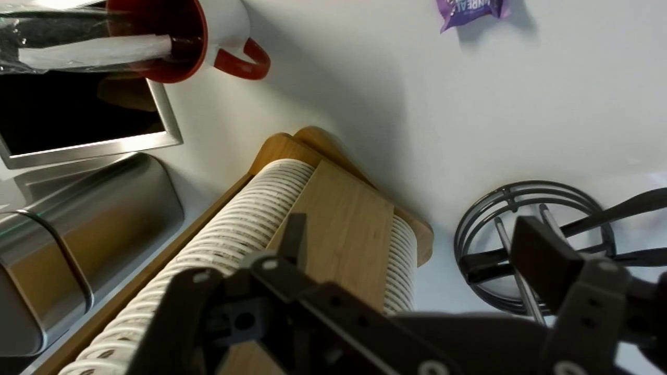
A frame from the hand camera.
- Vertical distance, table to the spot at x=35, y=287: 8 in
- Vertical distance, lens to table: 16 in
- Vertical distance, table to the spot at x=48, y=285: 8 in
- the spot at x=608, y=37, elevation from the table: 0 in
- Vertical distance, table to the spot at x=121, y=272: 5 in
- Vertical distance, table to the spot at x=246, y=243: 7 in
